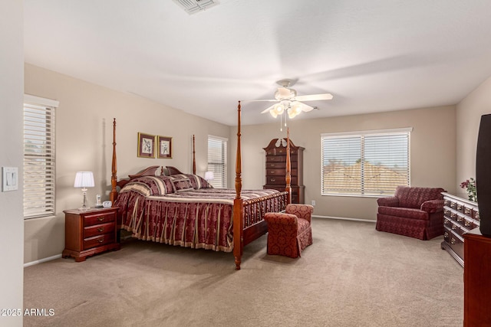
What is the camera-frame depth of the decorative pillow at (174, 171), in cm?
554.7
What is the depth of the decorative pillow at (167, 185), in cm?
455.5
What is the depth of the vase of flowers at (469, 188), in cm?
365.2
